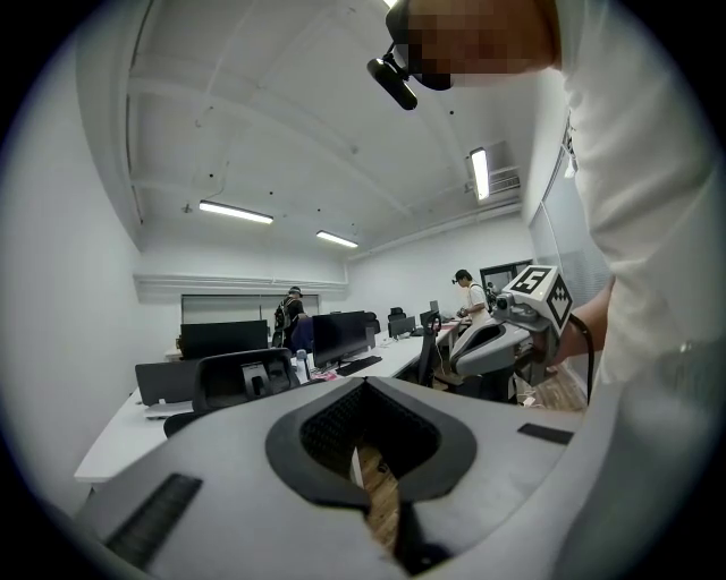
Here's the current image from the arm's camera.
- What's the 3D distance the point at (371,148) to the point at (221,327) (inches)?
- ~117.4 inches
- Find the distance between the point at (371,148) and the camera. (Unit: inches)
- ~87.2 inches
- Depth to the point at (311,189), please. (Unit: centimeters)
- ~293.3 centimeters
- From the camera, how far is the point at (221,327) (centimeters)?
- ~100.7 centimeters
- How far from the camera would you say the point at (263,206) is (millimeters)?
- ~3065 millimeters
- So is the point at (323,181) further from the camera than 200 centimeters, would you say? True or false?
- true
